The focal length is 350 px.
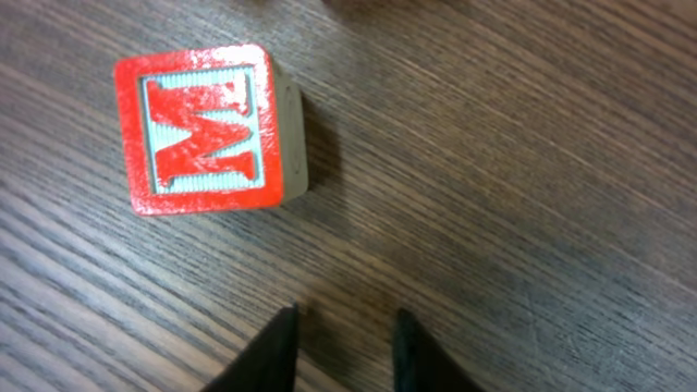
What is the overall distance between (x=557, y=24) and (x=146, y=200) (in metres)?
0.10

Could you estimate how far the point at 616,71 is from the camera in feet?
0.29

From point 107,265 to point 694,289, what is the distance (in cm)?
16.0

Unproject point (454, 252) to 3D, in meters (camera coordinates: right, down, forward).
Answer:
(0.029, 0.015, 0.095)

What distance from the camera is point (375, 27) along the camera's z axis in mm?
91

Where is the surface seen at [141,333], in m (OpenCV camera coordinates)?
(-0.060, 0.041, 0.102)

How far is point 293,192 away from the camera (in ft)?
0.24

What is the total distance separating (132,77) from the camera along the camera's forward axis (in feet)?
0.21

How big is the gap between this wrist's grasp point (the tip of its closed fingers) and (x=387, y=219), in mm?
30

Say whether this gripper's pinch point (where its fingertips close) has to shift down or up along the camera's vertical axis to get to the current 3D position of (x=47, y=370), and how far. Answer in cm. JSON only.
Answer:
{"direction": "down", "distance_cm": 1.8}

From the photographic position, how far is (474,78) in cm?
9.0

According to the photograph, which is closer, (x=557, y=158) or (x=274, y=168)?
(x=274, y=168)

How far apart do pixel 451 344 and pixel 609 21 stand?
93 mm

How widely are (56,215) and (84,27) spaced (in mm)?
53

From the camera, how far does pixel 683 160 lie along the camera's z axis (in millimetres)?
89

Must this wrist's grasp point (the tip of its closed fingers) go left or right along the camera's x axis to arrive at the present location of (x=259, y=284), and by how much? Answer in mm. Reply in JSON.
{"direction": "left", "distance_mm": 24}

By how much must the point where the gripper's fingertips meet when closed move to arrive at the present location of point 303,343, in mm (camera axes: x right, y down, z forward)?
(-12, 7, 5)

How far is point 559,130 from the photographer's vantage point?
0.297 ft

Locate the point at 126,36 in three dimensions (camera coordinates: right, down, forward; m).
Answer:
(-0.059, -0.043, 0.095)

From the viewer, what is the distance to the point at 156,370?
0.339ft

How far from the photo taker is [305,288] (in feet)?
0.32

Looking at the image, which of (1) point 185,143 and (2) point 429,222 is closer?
(1) point 185,143

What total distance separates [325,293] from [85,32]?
0.10 m

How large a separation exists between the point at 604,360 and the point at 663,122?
65mm
